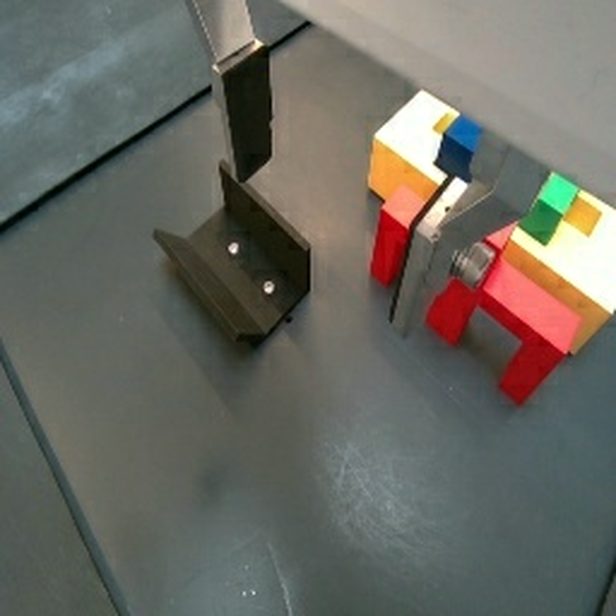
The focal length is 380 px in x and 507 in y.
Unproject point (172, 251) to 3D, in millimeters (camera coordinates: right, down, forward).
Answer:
(-116, -38, 336)

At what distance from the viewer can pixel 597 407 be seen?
310 mm

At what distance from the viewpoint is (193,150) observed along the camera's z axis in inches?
17.67

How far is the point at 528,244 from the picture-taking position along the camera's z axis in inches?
12.36

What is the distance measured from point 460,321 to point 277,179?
0.23 meters

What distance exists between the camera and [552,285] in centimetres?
30.8

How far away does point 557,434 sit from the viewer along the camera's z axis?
0.30m

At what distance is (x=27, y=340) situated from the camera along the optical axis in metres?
0.34

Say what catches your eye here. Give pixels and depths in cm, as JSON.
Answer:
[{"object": "board", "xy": [415, 150], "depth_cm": 36.5}, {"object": "fixture", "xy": [237, 270], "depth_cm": 36.4}]

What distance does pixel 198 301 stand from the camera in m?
0.36

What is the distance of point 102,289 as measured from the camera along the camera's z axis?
0.36 metres

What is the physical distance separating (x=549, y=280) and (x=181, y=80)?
445 millimetres

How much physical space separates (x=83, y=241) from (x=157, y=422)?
18.4cm

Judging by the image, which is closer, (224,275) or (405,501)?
(405,501)

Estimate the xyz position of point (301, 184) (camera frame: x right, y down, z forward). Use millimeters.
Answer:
(1, -105, 424)

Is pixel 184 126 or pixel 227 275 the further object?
pixel 184 126

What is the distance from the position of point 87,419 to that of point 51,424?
0.096ft

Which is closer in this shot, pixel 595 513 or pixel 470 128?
pixel 595 513
